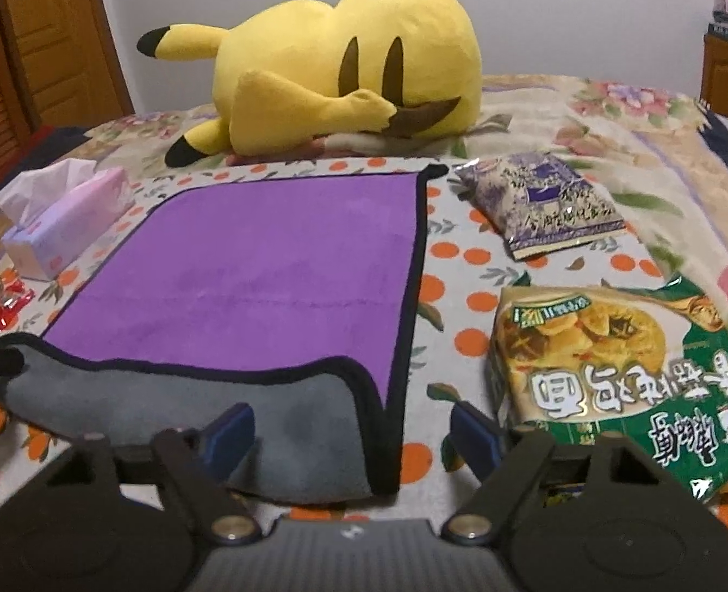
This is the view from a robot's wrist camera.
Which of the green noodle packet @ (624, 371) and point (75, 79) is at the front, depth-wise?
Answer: Depth-wise, of the green noodle packet @ (624, 371) and point (75, 79), the nearer is the green noodle packet @ (624, 371).
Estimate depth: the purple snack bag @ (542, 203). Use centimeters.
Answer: The purple snack bag @ (542, 203) sits 28.4 centimeters from the camera.
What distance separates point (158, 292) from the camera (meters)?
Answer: Point (158, 292) has a depth from the camera of 0.283 meters.
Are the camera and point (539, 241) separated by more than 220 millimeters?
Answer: yes
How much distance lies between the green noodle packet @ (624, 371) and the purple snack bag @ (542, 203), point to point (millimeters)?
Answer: The distance separating the green noodle packet @ (624, 371) and the purple snack bag @ (542, 203) is roughly 175 millimeters.
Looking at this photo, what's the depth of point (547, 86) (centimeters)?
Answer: In this image, the depth of point (547, 86) is roughly 65.7 centimeters.
